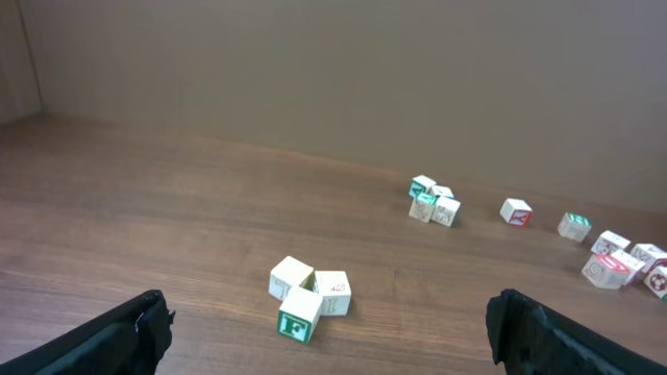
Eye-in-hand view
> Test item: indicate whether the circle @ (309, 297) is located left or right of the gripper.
left
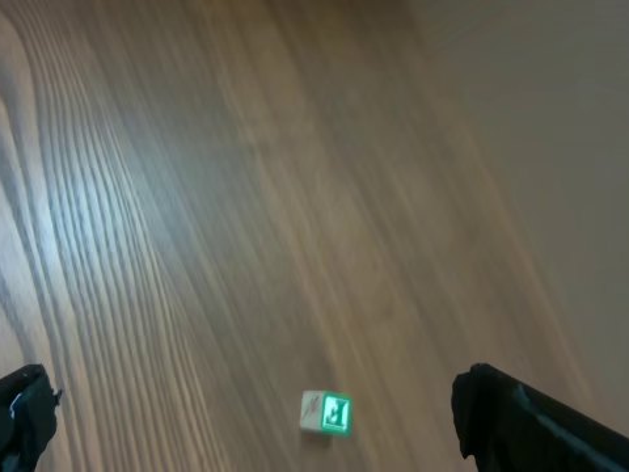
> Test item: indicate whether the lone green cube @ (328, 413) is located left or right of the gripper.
right
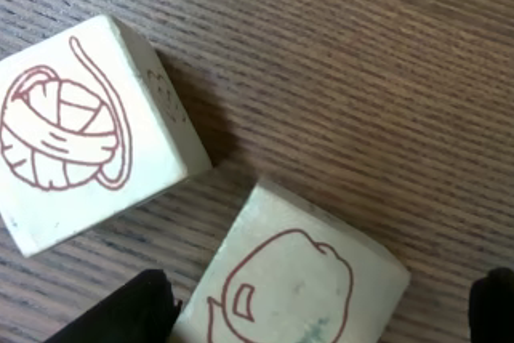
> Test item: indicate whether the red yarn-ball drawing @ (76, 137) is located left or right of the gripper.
left
